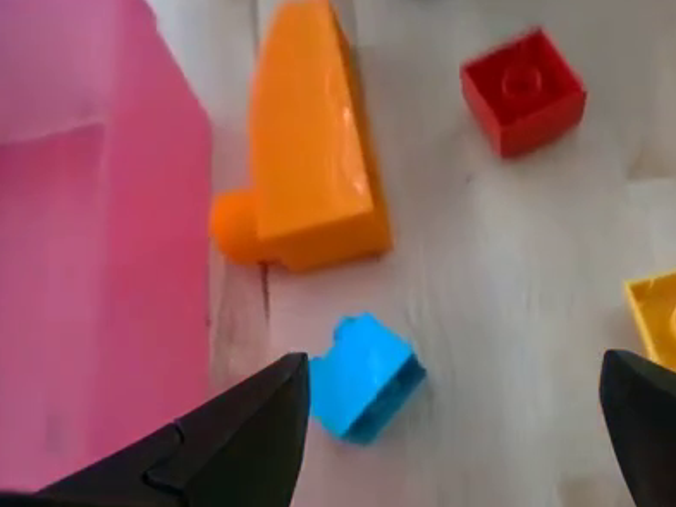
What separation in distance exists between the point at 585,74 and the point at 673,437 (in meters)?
0.16

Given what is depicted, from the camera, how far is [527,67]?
0.18 metres

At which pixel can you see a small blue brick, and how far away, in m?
[365,375], 0.153 m

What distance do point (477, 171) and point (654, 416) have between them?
131 mm

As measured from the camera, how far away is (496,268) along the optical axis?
18.4 centimetres

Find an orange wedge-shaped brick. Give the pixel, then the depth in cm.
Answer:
(310, 141), 18.6 cm

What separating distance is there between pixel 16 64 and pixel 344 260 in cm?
14.8

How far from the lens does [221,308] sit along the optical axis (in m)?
0.21

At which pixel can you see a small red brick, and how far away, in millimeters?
[523, 90], 184 millimeters

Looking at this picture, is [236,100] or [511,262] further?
[236,100]

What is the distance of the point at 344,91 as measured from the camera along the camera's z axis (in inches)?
7.47

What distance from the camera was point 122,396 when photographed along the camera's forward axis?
149 mm

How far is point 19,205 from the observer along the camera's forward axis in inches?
10.01

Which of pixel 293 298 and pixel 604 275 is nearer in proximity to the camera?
pixel 604 275

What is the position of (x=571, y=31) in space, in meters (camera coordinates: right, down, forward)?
(0.091, -0.086, 0.209)

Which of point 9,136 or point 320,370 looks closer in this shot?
point 320,370

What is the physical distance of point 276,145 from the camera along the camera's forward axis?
0.623 ft

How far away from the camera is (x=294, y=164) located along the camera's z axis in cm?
18.5

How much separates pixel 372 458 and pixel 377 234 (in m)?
0.07

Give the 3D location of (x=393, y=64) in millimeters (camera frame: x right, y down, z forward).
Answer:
(23, -76, 227)
